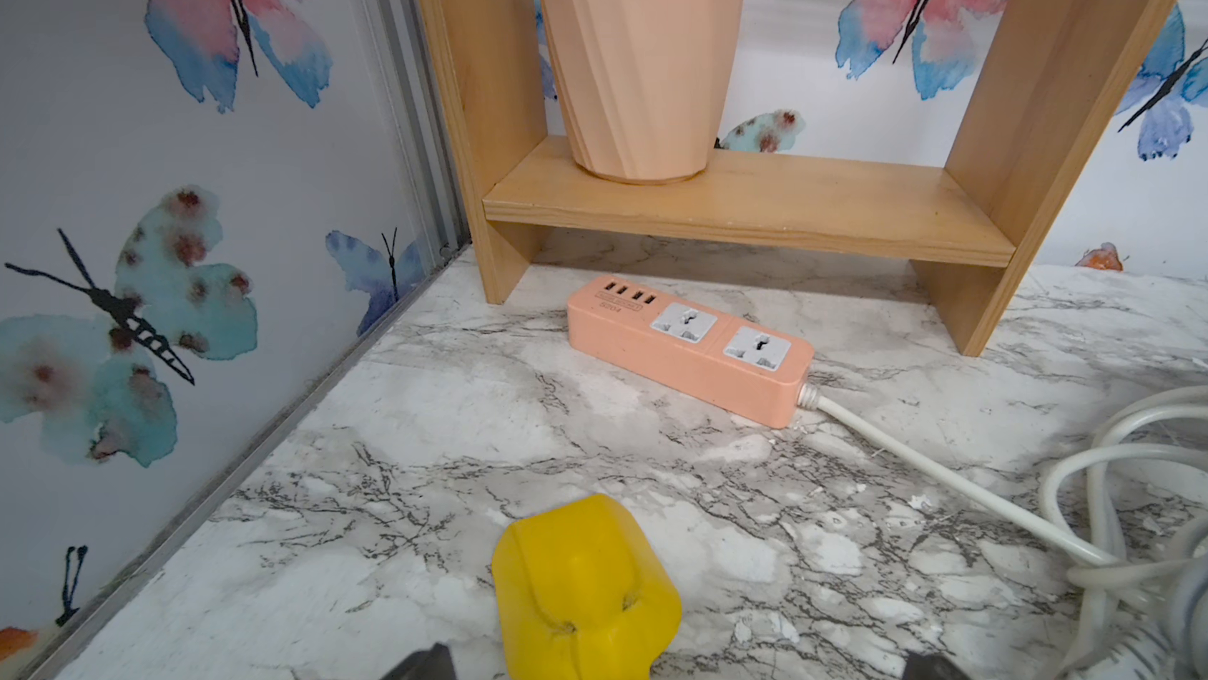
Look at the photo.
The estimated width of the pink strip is 55 mm.
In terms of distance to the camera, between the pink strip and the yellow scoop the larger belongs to the pink strip.
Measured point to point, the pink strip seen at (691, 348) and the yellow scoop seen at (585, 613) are 155 mm apart.
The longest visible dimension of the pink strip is 153 mm.
